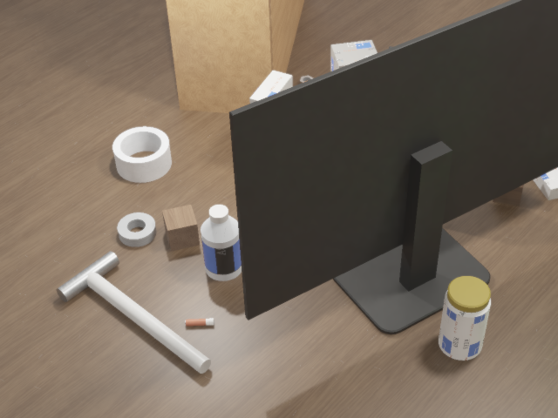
Please tell me the depth of the bottle seen at 221,245 as seen from the camera.
1.49 m
Compute the depth of the hammer seen at 131,309 in camera coordinates.
1.48 m
please estimate depth for the point at 266,130
1.15 m
